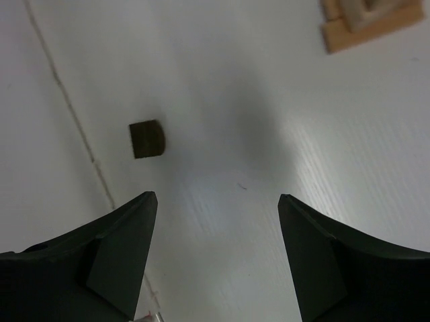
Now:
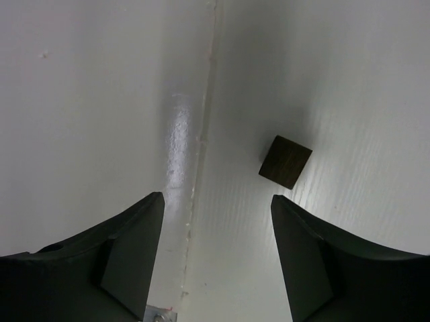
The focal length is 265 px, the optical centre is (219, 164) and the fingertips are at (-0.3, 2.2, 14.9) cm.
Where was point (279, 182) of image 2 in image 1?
[149, 155]
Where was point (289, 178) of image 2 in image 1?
[154, 146]
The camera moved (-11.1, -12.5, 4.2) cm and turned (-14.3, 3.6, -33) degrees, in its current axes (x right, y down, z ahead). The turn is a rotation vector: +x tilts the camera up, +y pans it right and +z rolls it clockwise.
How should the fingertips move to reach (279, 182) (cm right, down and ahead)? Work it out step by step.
Match in image 1: (149, 155)
Lens distortion: small
With the camera's turn undone = (149, 155) rotated by (14.3, -3.6, 33) degrees = (164, 44)
Parallax in y = 44 − 182 = -138 px
Pixels from centre = 44 − 164 = -120 px
Depth = (focal length × move down − pixels from centre × move ahead) ÷ parallax = (265 × (-12.5) − (-120) × 4.2) ÷ (-138) = (-3312.5 − (-504)) ÷ (-138) = -2808.5 ÷ (-138) = 20.4 cm
Right of the camera = (x − centre x) × depth ÷ focal length = (279 − 219) × 20.4 ÷ 265 = 4.6 cm
Down from the camera = (y − centre y) × depth ÷ focal length = (182 − 164) × 20.4 ÷ 265 = 1.4 cm
Offset = (right, down, depth) − fingertips = (4.6, 1.4, 20.4) − (-0.3, 2.2, 14.9) = (4.9, -0.8, 5.5) cm
Is that point where the fingertips would close? no
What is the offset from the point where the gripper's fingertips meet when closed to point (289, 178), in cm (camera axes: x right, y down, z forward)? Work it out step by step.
Match in image 1: (154, 146)
Lens distortion: small
With the camera's turn undone = (154, 146) rotated by (14.3, -3.6, 33) degrees = (174, 39)
Parallax in y = 39 − 178 = -139 px
Pixels from centre = 39 − 164 = -125 px
Depth = (focal length × move down − pixels from centre × move ahead) ÷ parallax = (265 × (-12.5) − (-125) × 4.2) ÷ (-139) = (-3312.5 − (-525)) ÷ (-139) = -2787.5 ÷ (-139) = 20.1 cm
Right of the camera = (x − centre x) × depth ÷ focal length = (289 − 219) × 20.1 ÷ 265 = 5.3 cm
Down from the camera = (y − centre y) × depth ÷ focal length = (178 − 164) × 20.1 ÷ 265 = 1.1 cm
Offset = (right, down, depth) − fingertips = (5.3, 1.1, 20.1) − (-0.3, 2.2, 14.9) = (5.6, -1.1, 5.2) cm
Is that point where the fingertips would close? no
